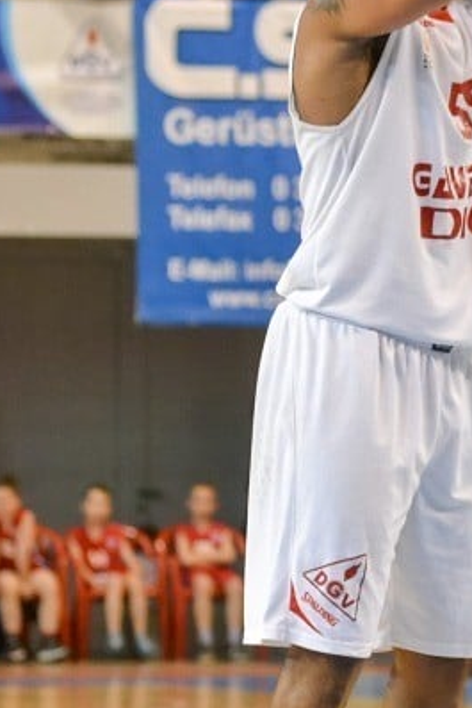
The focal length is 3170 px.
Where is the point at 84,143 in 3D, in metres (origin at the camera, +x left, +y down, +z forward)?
(1.00, -1.39, 21.00)

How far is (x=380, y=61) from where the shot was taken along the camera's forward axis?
5.67m

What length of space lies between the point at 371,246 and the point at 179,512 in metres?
19.0

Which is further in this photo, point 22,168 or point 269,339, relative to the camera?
point 22,168

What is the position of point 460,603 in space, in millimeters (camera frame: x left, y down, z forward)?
(-402, 446, 5685)

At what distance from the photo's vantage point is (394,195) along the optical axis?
18.5ft

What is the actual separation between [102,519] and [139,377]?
4708mm

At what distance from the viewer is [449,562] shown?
571cm

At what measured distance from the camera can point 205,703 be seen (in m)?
15.0

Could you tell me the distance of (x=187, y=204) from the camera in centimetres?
1817

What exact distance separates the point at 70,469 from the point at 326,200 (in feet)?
61.6

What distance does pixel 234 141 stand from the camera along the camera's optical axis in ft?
59.8

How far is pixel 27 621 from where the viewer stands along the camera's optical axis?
1991 centimetres

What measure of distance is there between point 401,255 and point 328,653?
714 mm

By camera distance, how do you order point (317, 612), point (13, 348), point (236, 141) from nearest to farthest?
point (317, 612) < point (236, 141) < point (13, 348)

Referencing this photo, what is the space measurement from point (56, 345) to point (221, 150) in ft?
21.1

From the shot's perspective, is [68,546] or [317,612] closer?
[317,612]

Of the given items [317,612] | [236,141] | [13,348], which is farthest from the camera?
[13,348]

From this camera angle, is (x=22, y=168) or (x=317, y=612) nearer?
(x=317, y=612)

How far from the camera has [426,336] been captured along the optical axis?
223 inches

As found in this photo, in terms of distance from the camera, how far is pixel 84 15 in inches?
763

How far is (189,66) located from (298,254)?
1260 centimetres

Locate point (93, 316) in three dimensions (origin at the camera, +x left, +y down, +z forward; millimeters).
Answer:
(1096, -289, 24482)
